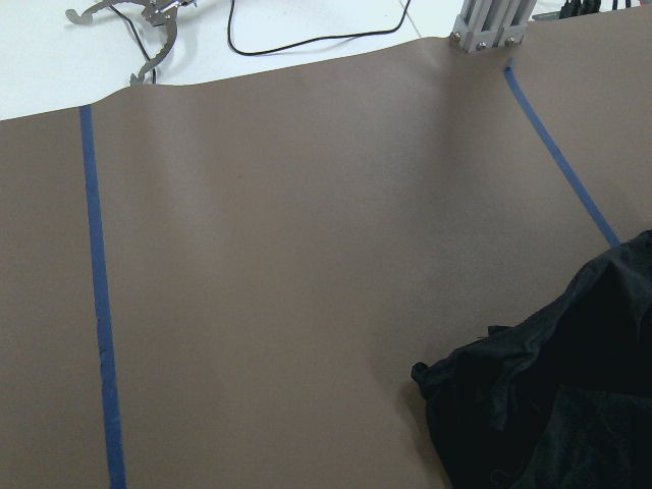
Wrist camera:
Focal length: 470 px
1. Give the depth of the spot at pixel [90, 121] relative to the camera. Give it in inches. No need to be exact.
17 inches.
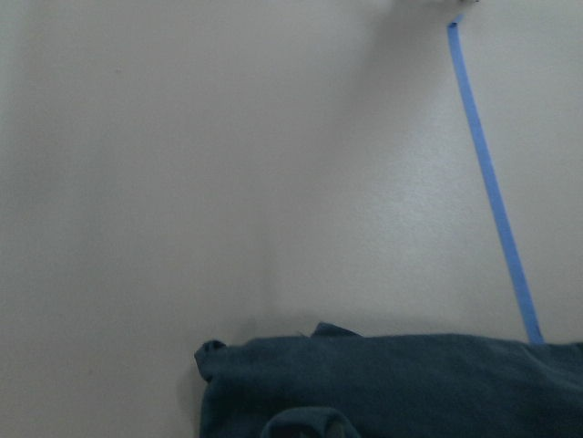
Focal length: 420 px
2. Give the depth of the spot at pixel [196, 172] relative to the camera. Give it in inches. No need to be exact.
12 inches.
